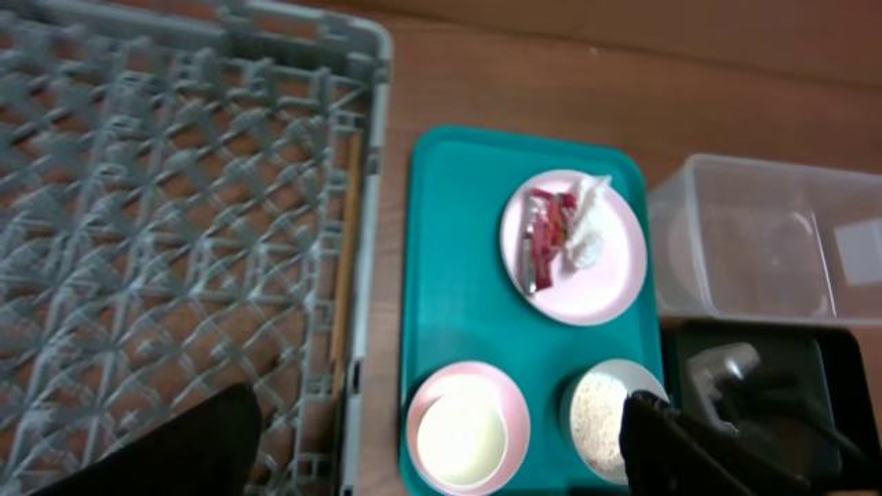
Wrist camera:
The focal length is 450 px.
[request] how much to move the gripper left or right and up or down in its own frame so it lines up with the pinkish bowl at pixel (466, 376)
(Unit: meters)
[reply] right: 0.023 m, then down: 0.229 m
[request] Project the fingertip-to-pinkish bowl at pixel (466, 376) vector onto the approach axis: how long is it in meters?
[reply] 0.264 m
